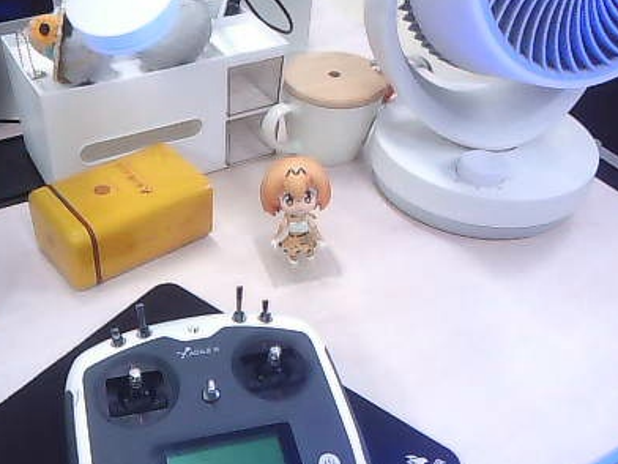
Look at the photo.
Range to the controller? 42.0 centimetres
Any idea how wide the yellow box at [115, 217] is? 9.0 centimetres
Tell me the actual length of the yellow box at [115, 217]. 15.2 centimetres
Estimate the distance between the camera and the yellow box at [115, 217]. 57.0 centimetres
